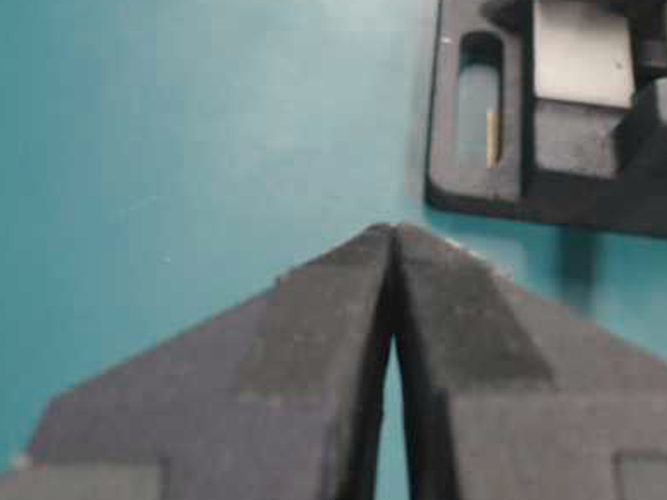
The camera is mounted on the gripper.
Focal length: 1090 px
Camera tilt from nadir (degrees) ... 38 deg
